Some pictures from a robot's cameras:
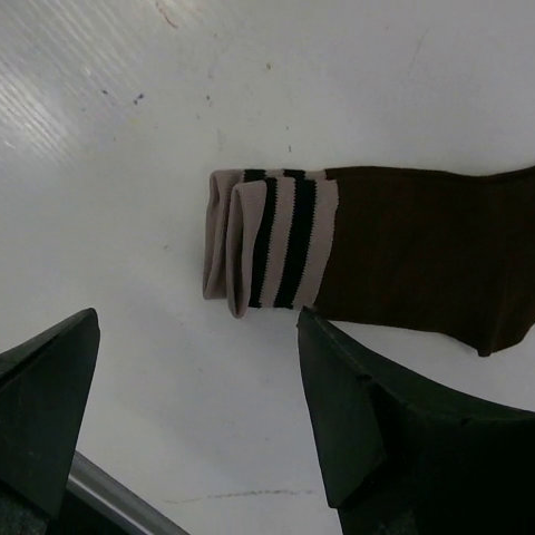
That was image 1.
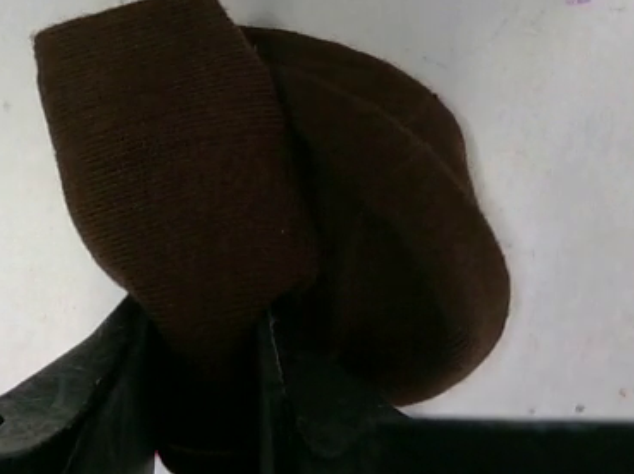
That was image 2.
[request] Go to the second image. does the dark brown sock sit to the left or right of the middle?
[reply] Left
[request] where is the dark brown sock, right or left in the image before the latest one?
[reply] Right
